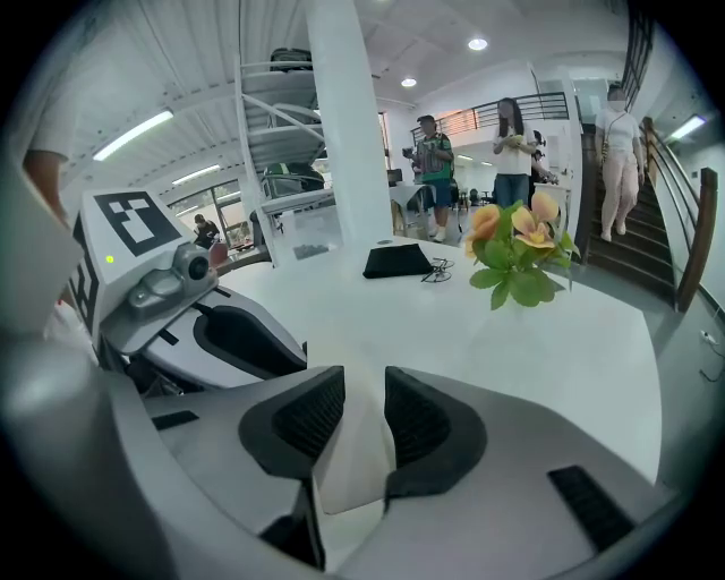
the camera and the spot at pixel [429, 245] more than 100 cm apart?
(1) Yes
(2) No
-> (2)
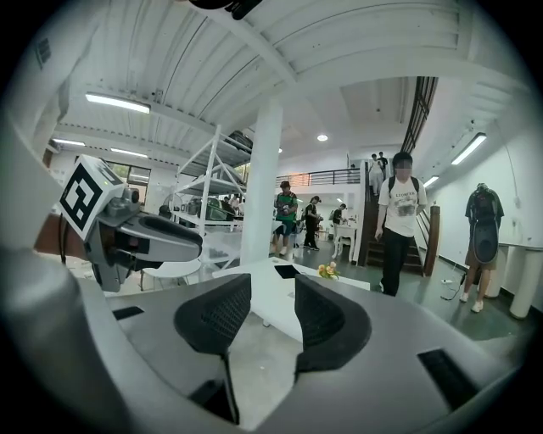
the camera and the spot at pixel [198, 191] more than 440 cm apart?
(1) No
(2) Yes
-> (1)
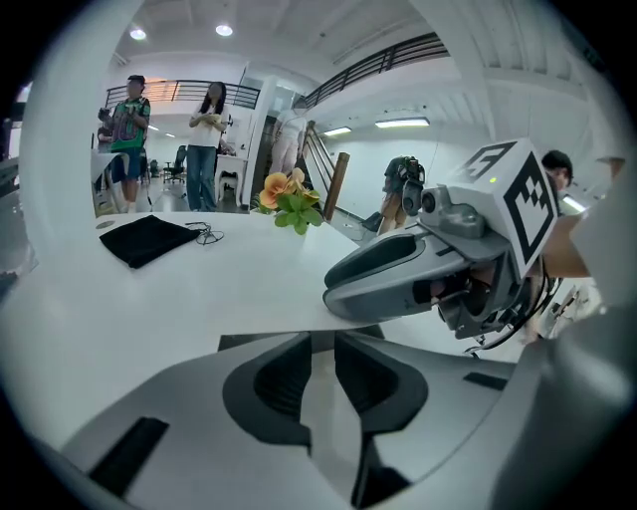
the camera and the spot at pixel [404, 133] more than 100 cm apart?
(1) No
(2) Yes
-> (2)
